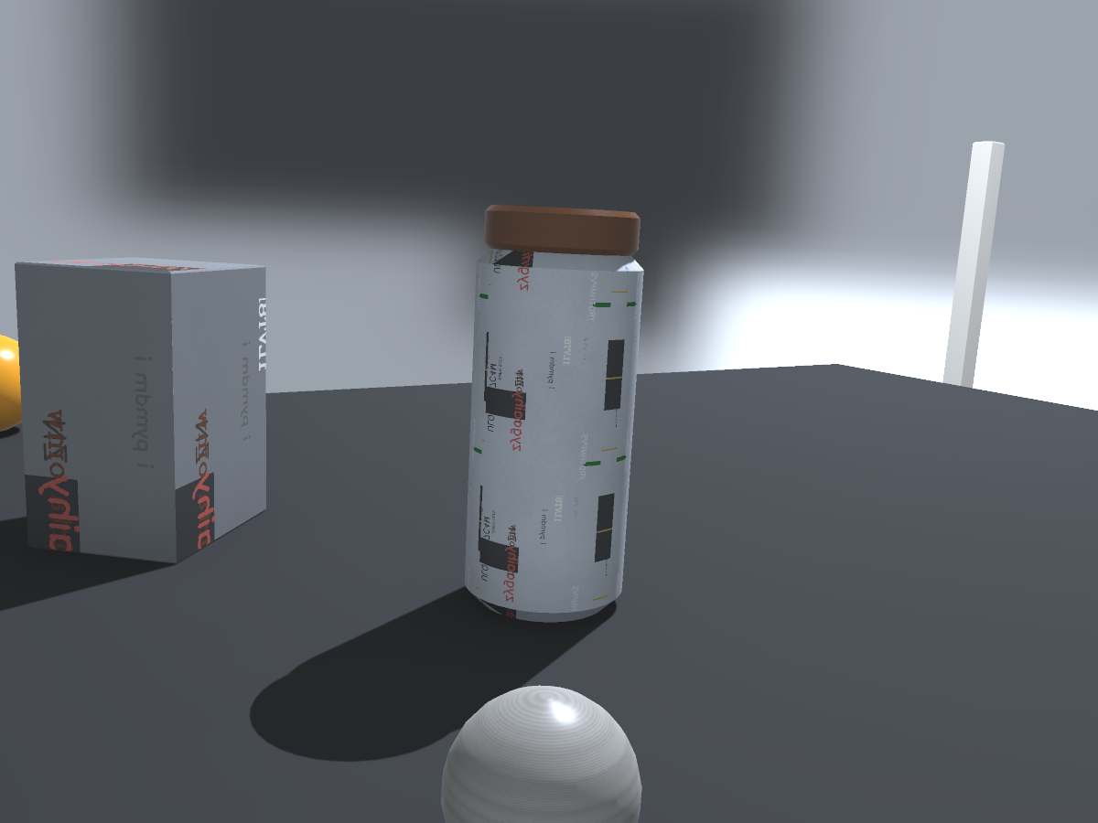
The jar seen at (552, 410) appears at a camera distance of 33.5 cm.
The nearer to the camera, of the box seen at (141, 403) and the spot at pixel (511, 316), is the spot at pixel (511, 316).
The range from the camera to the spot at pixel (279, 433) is 63.5 cm.
